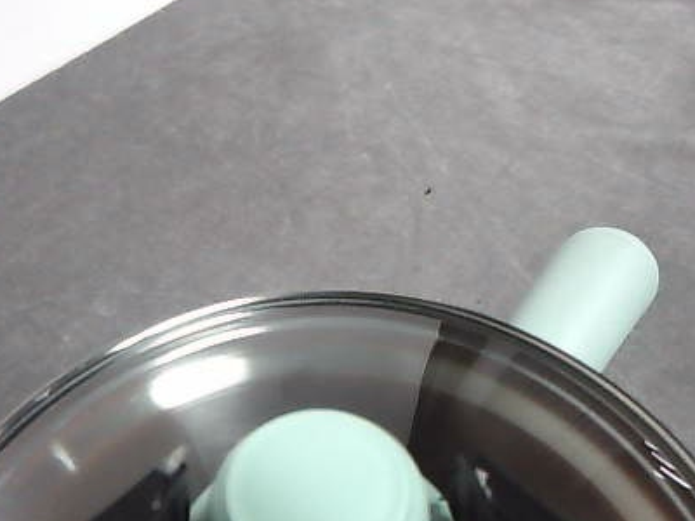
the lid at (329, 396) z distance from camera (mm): 193
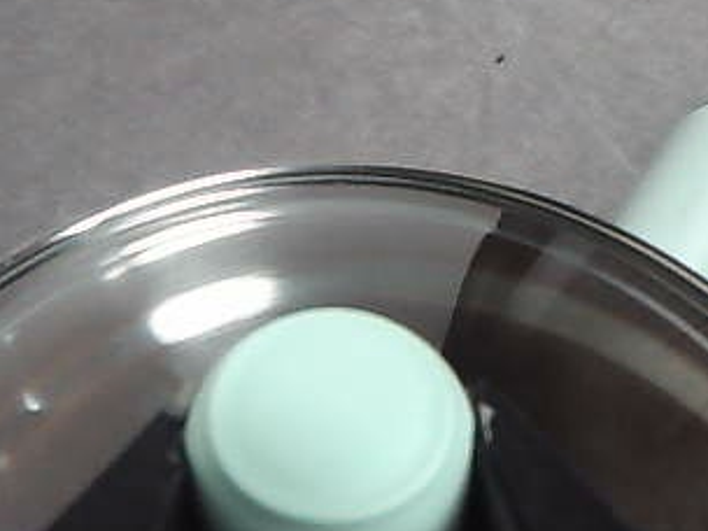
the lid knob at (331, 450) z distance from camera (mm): 105
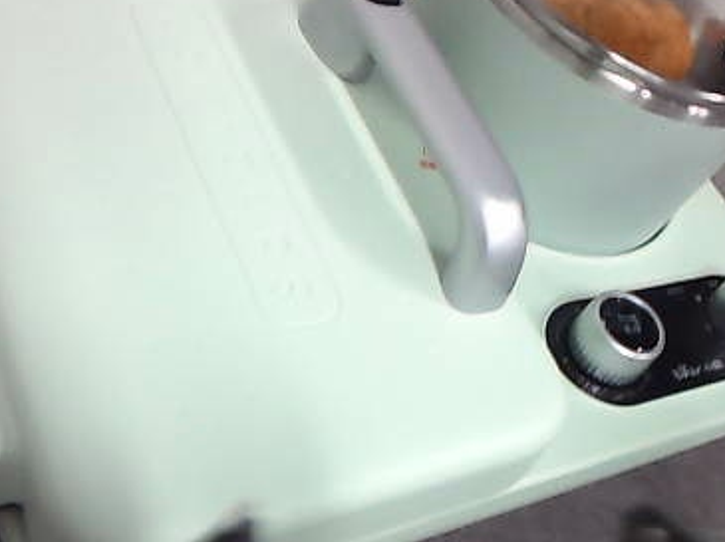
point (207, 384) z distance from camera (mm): 250
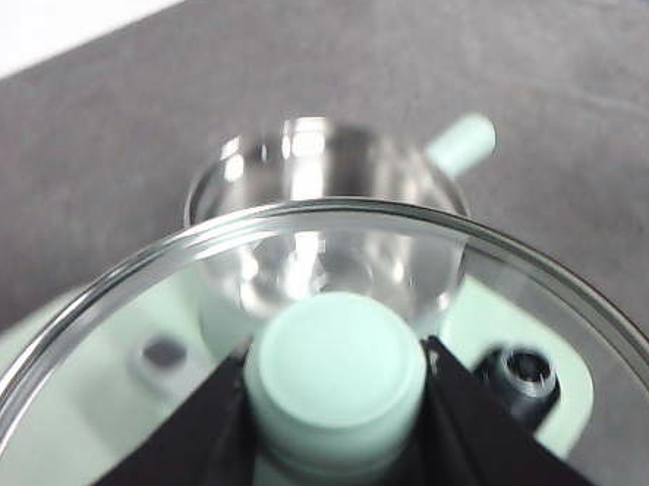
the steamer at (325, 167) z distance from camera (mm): 415
